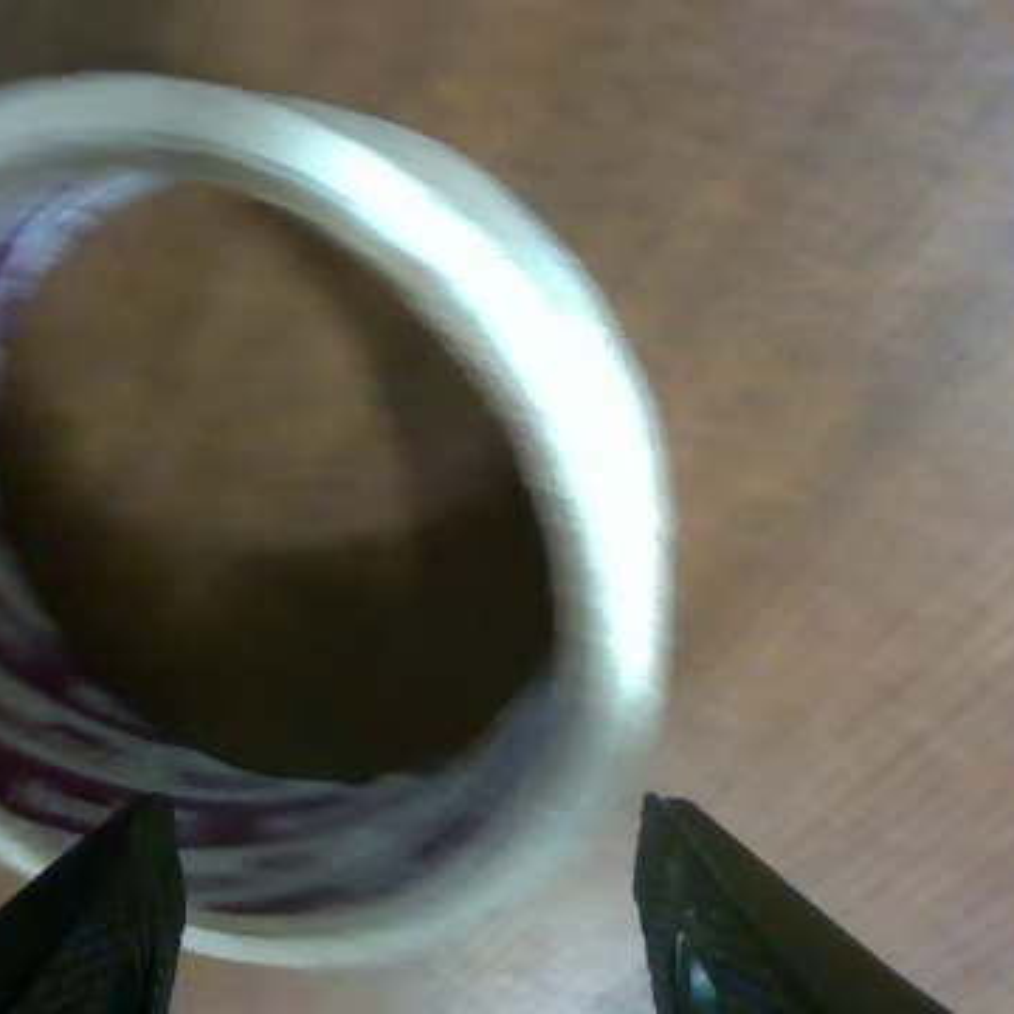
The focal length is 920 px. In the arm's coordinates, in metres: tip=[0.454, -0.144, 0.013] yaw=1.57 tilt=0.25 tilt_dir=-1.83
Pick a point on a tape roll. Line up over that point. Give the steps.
Tape roll: at (43, 153)
Going straight down, the gripper lands at: (421, 815)
Error right in the image ≈ -0.029 m
Error up in the image ≈ 0.066 m
Image right, in the arm's axes = (cos(yaw), sin(yaw)) = (cos(1.57), sin(1.57)) = (0.001, 1.000)
Image up, in the arm's axes = (-sin(yaw), cos(yaw)) = (-1.000, 0.001)
Move = error right × image right + error up × image up = -0.029 × (0.001, 1.000) + 0.066 × (-1.000, 0.001) = (-0.066, -0.029) m
Goal = tip + move = (0.454, -0.144) + (-0.066, -0.029) = (0.388, -0.173) m
Length of the move = √((-0.066)² + (-0.029)²) = 0.072 m
Lined up before moving (within 0.02 m)? 0.072 ≥ 0.02, so no
